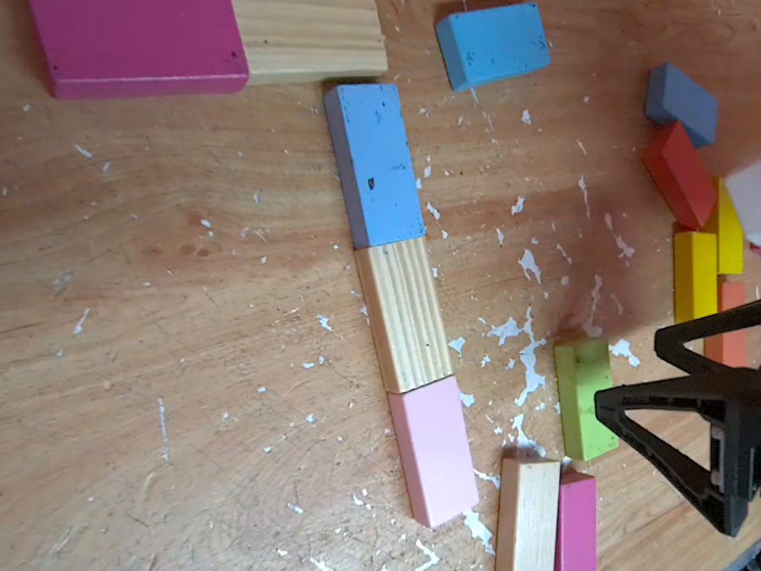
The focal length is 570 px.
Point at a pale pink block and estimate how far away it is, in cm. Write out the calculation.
Location: (431, 433)
Edges: (422, 386), (449, 518)
Span in the image = sqrt((449 - 422)**2 + (518 - 386)**2) = 135 px
Physical span ~ 5.9 cm
Distance = focal length * physical span / span in the image = 570 * 5.9 / 135 = 24.9 cm
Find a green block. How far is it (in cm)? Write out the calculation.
Location: (583, 359)
Edges: (581, 341), (592, 458)
Span in the image = sqrt((592 - 581)**2 + (458 - 341)**2) = 118 px
Physical span ~ 6.1 cm
Distance = focal length * physical span / span in the image = 570 * 6.1 / 118 = 29.5 cm
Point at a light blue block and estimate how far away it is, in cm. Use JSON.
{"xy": [678, 103], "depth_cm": 35.4}
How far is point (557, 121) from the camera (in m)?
0.31
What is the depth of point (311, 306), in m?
0.23
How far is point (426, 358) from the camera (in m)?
0.25
